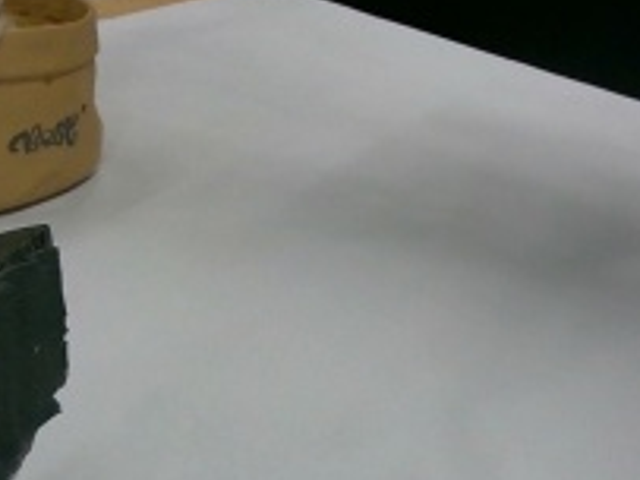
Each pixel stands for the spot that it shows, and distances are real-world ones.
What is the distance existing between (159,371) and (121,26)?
1.156 ft

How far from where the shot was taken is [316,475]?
20.5 centimetres

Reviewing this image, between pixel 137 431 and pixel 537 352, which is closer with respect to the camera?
pixel 137 431

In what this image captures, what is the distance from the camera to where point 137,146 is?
1.170 feet

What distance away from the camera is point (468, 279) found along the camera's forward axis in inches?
11.95

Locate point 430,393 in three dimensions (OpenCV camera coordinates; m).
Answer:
(0.039, 0.054, 0.242)

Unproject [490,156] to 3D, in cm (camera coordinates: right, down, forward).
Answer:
(10.3, -5.1, 41.5)

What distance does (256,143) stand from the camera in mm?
380

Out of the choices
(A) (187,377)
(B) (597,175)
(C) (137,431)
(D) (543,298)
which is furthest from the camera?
(B) (597,175)

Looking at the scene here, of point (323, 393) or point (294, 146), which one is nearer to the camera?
point (323, 393)

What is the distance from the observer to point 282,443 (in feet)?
0.699

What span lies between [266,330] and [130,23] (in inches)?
13.74

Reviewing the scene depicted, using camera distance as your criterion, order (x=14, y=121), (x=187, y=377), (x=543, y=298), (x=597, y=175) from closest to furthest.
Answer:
(x=187, y=377) → (x=14, y=121) → (x=543, y=298) → (x=597, y=175)

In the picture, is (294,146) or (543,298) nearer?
(543,298)

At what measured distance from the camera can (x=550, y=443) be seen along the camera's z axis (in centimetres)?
23.0

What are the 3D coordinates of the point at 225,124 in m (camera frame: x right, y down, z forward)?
(-0.055, -0.066, 0.394)

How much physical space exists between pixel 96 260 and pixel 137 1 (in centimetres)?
41.1

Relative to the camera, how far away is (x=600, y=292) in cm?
31.2

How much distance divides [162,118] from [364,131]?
0.394ft

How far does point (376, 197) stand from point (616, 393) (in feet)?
0.488

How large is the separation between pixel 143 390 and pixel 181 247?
81mm

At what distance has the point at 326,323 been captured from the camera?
0.867 ft

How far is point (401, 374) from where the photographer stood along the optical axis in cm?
24.7
